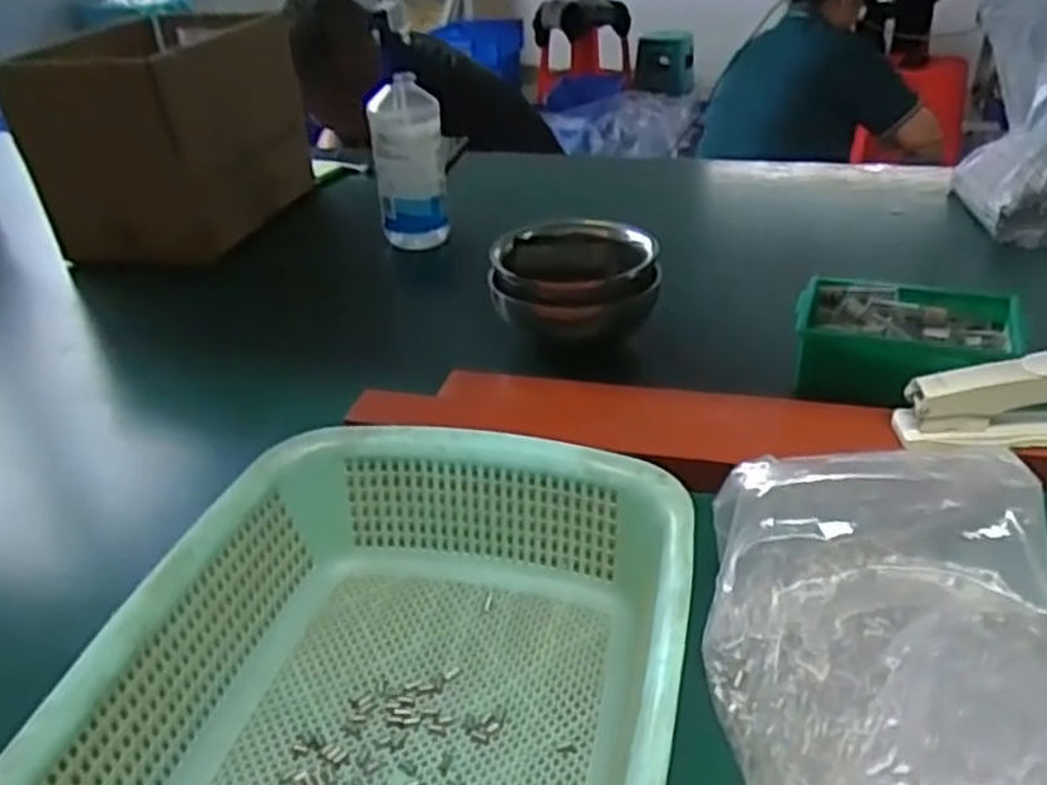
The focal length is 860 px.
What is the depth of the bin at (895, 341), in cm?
62.4
